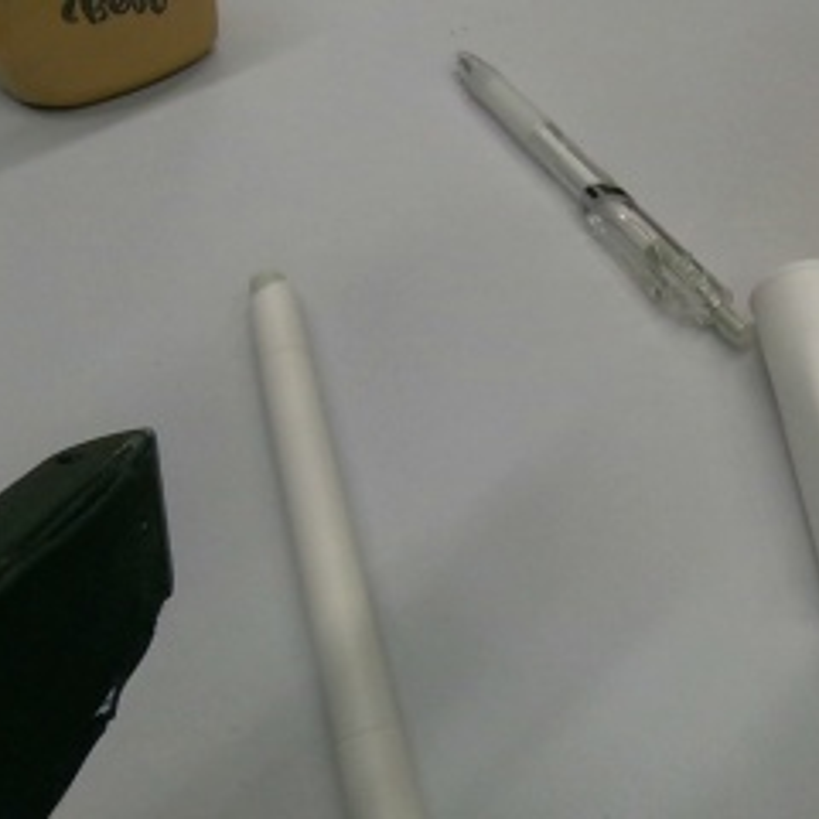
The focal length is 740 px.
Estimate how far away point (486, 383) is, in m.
0.192
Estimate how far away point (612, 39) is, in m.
0.287
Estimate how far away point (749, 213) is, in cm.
23.3
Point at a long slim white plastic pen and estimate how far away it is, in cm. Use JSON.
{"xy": [322, 547], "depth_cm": 15.9}
